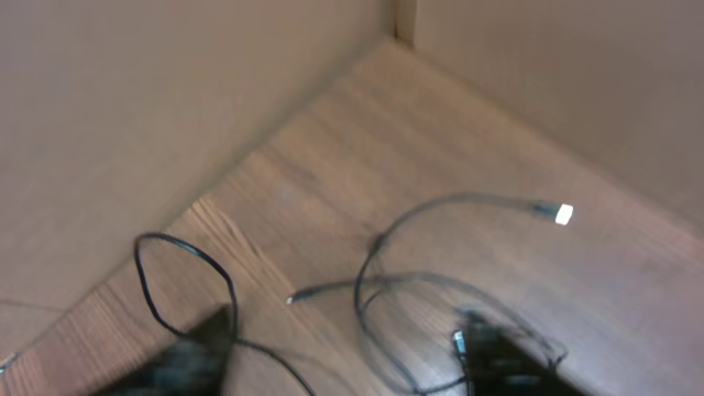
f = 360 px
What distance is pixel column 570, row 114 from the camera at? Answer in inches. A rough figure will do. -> 17 in
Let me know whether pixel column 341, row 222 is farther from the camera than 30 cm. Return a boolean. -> true
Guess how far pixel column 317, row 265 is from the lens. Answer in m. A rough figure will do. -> 0.45 m
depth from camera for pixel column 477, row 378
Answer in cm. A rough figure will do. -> 8 cm
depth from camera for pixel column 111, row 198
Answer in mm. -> 409 mm
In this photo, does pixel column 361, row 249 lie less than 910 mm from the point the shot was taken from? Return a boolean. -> true
